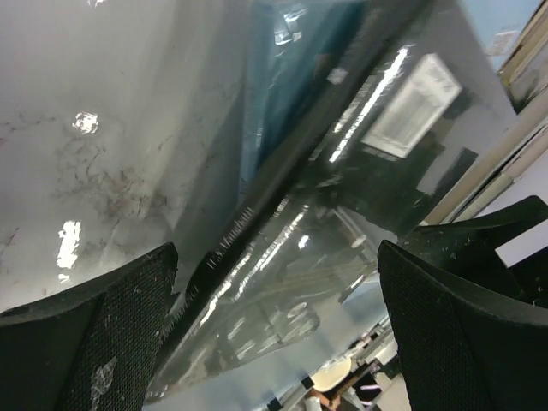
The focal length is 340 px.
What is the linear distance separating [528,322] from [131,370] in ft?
0.355

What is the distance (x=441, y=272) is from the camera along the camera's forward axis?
10.7 cm

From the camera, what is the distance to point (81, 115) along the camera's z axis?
95mm

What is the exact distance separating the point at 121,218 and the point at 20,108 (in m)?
0.054

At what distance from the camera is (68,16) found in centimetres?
7.8

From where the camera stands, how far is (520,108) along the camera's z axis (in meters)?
0.266

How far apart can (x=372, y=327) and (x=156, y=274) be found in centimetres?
94.1

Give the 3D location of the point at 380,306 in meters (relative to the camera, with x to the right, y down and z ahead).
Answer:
(0.228, 0.225, 0.751)

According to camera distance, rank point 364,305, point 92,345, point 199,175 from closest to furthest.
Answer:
1. point 92,345
2. point 199,175
3. point 364,305

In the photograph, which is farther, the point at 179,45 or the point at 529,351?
the point at 179,45

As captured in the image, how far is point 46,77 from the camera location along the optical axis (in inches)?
3.30

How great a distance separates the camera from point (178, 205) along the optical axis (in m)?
0.145

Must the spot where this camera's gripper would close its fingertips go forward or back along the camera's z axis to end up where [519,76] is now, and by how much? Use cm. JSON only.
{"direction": "forward", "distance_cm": 4.7}

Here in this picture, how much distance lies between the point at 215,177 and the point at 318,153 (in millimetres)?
62

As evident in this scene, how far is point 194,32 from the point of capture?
9.8 cm

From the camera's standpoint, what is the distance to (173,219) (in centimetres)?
14.8

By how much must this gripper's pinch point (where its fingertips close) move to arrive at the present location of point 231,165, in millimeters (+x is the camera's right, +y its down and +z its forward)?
(-19, -37, -2)

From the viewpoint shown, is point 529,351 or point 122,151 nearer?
point 529,351

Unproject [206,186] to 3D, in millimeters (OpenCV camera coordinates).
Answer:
(-32, -9, 147)

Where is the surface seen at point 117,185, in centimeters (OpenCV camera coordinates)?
(-5.7, -0.8, 11.9)

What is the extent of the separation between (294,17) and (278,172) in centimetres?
4.3

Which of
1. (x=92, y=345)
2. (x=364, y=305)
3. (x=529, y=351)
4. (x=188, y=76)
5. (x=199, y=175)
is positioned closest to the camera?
(x=529, y=351)

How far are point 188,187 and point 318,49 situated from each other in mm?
76

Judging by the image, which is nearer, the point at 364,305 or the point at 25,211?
the point at 25,211

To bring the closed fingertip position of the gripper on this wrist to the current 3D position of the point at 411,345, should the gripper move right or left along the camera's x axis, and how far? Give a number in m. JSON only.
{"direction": "right", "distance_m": 0.047}

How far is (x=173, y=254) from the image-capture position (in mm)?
148

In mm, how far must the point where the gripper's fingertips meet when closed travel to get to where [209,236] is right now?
43
